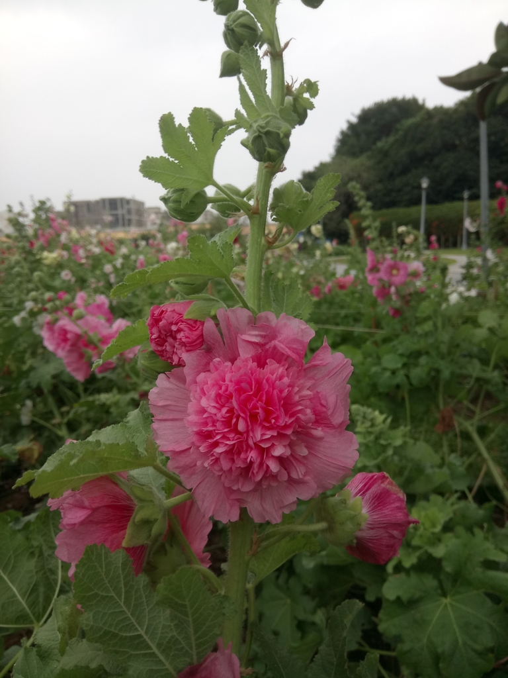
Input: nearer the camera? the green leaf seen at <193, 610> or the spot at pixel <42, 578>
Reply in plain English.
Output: The green leaf seen at <193, 610> is closer to the camera.
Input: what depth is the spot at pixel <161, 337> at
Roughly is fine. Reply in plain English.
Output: Close to 304 mm.
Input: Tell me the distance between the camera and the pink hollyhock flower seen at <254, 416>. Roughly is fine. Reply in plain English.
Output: Close to 291 mm.
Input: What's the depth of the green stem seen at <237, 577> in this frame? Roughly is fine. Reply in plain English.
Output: I'd estimate 311 mm.
